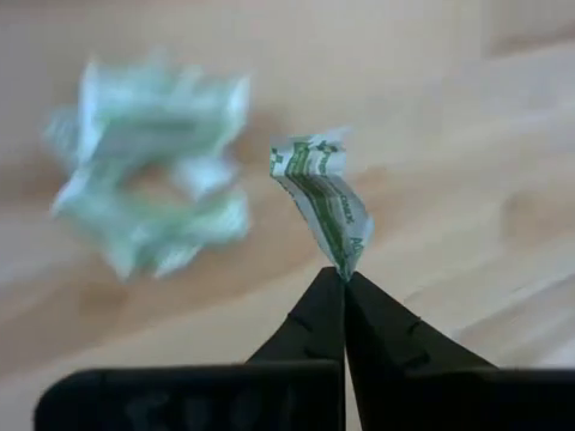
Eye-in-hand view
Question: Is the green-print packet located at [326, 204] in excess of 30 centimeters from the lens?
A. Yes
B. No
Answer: B.

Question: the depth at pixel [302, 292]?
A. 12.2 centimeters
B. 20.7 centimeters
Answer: B.

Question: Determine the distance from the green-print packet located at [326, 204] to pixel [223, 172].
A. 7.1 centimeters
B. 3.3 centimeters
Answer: A.

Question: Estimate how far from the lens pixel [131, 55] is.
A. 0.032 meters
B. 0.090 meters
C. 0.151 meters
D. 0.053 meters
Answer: C.

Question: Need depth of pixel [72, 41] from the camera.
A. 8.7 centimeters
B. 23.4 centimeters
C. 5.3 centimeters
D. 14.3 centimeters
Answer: D.

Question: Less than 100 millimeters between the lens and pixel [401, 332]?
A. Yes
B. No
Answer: A.

